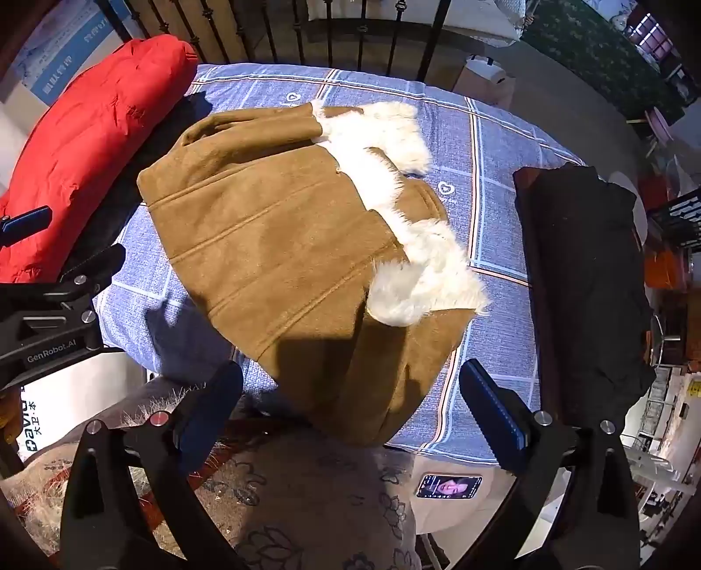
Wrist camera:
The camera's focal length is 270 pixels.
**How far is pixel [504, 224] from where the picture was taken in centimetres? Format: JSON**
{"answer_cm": 37.7}

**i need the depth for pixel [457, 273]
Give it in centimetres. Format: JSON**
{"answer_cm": 24.8}

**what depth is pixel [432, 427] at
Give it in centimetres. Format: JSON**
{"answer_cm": 30.6}

